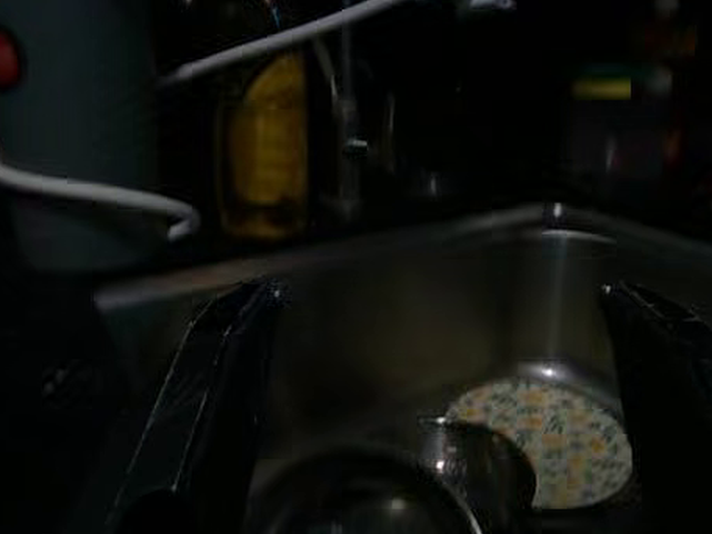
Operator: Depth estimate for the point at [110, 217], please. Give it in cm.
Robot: 47.2 cm from the camera.
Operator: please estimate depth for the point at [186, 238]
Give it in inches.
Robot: That's 21.4 in.
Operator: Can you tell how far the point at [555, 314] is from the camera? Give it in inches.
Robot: The point at [555, 314] sits about 26.7 in away.
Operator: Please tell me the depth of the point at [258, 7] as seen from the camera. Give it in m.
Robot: 0.503 m.
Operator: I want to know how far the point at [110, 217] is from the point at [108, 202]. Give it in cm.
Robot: It comes to 2.5 cm.
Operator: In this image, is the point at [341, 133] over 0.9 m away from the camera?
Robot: no
